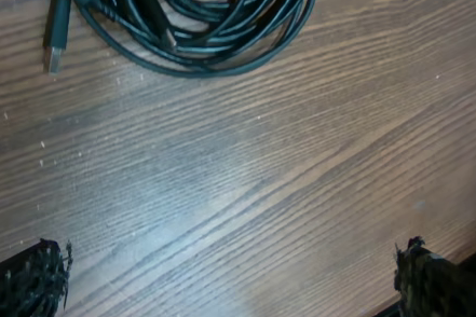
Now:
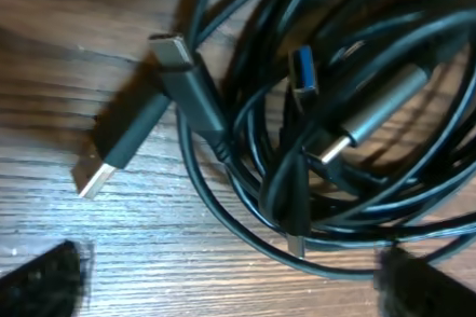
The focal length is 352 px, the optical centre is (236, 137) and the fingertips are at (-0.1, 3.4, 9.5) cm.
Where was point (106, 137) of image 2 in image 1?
[48, 37]
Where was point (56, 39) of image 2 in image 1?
out of view
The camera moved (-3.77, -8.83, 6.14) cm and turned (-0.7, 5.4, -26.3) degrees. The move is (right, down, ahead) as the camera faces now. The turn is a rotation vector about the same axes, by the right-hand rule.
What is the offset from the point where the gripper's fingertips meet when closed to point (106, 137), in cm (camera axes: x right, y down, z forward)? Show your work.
Same point in image 1: (48, 37)
Lens distortion: small
With the camera's turn undone = (48, 37) rotated by (0.7, -5.4, 26.3) degrees = (73, -57)
Disparity in y = -57 - 137 = -194 px
Pixels from centre = -57 - 137 = -194 px
Depth = (focal length * move down - pixels from centre * move ahead) / disparity = (352 * (-8.83) - (-194) * 6.14) / (-194) = (-3108.16 - (-1191.16)) / (-194) = -1917 / (-194) = 9.9 cm
Right of the camera = (x - centre x) * depth / focal length = (106 - 236) * 9.9 / 352 = -3.7 cm
Down from the camera = (y - centre y) * depth / focal length = (137 - 137) * 9.9 / 352 = 0.0 cm
From the fingertips = (right, down, depth) - fingertips = (-3.7, 0.0, 9.9) - (-0.1, 3.4, 9.5) = (-3.6, -3.4, 0.4) cm
Between the fingers? no
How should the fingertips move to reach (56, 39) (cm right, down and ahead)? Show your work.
Same point in image 1: out of view, so can't triangulate
Estimated depth: about 9.1 cm
Right of the camera = (x - centre x) * depth / focal length = (56 - 236) * 9.1 / 352 = -4.7 cm
Down from the camera = (y - centre y) * depth / focal length = (39 - 137) * 9.1 / 352 = -2.5 cm
From the fingertips = (right, down, depth) - fingertips = (-4.7, -2.5, 9.1) - (-0.1, 3.4, 9.5) = (-4.6, -5.9, -0.4) cm
Between the fingers? no
